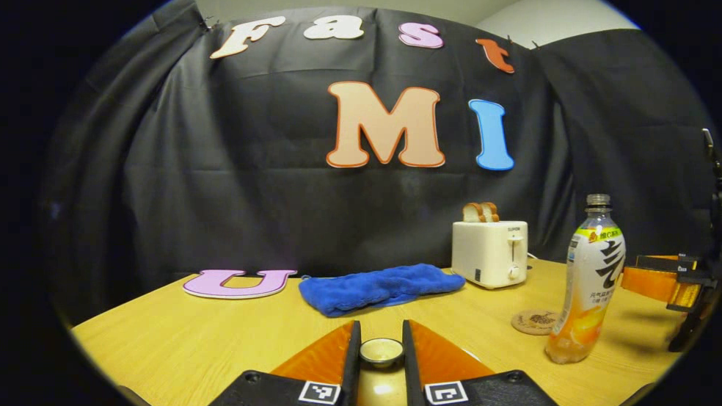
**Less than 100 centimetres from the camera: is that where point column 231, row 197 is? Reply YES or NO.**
YES.

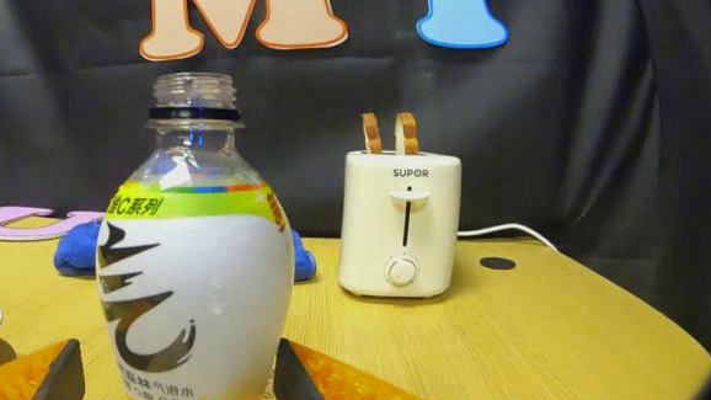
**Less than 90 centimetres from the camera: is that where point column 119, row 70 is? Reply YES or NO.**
YES.

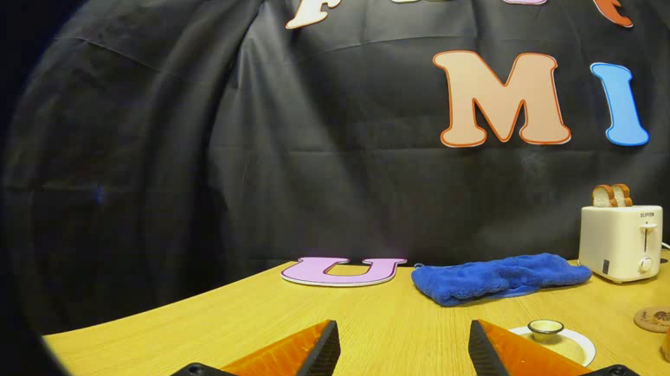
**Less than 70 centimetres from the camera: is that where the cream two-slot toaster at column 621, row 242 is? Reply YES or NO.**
YES.

